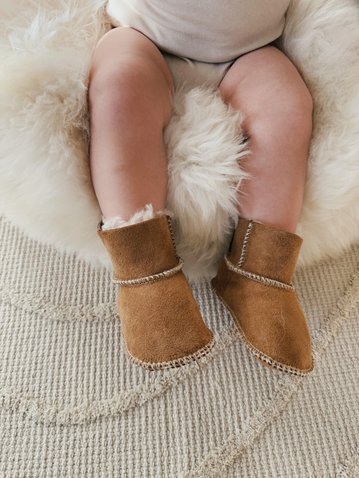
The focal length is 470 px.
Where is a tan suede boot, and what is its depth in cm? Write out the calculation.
Pixel: (265, 297)
Edges: (242, 219), (288, 373)
Span in pixels = √((288 - 242)² + (373 - 219)²) = 161 px
Actual span ≈ 14.0 cm
Distance = focal length · actual span / span in pixels = 470 · 14.0 / 161 = 40.9 cm
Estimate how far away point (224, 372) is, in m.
0.479
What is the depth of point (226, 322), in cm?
50.1
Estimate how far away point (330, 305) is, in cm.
51.3
